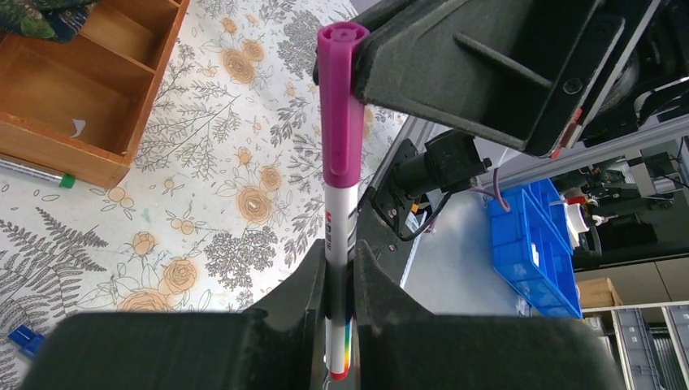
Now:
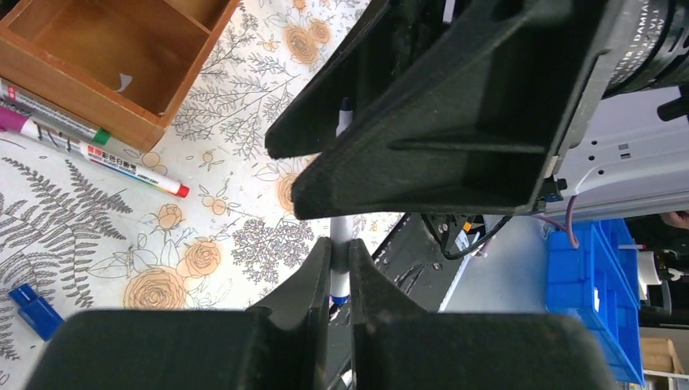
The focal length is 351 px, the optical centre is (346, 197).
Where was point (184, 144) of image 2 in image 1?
[144, 175]
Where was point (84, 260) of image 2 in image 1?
[72, 295]
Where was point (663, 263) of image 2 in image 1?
[587, 212]
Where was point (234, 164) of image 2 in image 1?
[194, 186]
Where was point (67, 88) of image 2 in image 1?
[30, 143]
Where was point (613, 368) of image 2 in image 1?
[555, 309]
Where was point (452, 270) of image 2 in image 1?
[407, 249]
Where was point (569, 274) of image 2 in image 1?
[510, 235]
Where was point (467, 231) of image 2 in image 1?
[415, 212]
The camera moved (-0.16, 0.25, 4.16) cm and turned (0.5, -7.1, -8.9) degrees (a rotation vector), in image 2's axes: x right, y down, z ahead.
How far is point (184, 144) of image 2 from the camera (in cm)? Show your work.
Match in image 1: (144, 175)
Lens distortion: small
With the camera's turn undone = (144, 175) rotated by (-0.5, 7.1, 8.9) degrees = (203, 153)
Parallax in x = 203 - 184 = 19 px
Pixels from centre = 203 - 346 = -143 px
Depth = (focal length · move right - pixels from centre · move ahead) / parallax = (351 · (-0.16) - (-143) · 4.16) / 19 = (-56.16 - (-594.88)) / 19 = 538.72 / 19 = 28.4 cm
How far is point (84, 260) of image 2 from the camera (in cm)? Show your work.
Match in image 1: (72, 295)
Lens distortion: small
With the camera's turn undone = (72, 295) rotated by (-0.5, 7.1, 8.9) degrees = (125, 253)
Parallax in x = 125 - 84 = 41 px
Pixels from centre = 125 - 346 = -221 px
Depth = (focal length · move right - pixels from centre · move ahead) / parallax = (351 · (-0.16) - (-221) · 4.16) / 41 = (-56.16 - (-919.36)) / 41 = 863.2 / 41 = 21.1 cm
